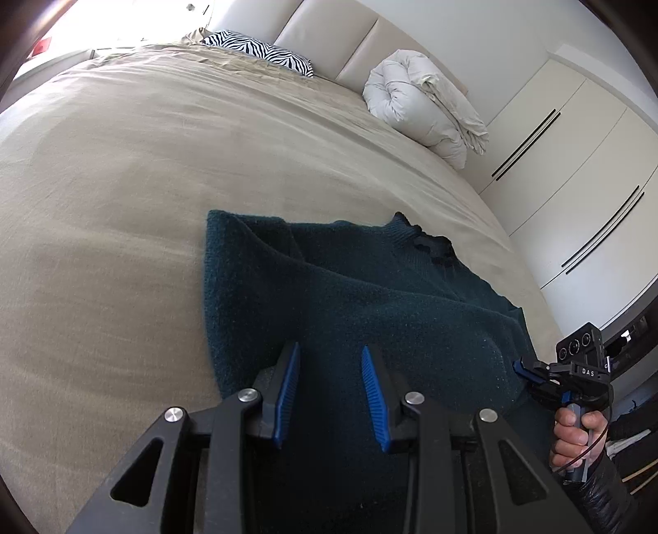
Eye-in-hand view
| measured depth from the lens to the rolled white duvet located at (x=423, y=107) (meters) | 0.890 |
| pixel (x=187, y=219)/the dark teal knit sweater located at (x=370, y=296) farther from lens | dark teal knit sweater located at (x=370, y=296) |
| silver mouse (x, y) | no silver mouse visible |
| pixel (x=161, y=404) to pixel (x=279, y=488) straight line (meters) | 0.058 |
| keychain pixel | no keychain in view |
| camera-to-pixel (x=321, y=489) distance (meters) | 0.085 |
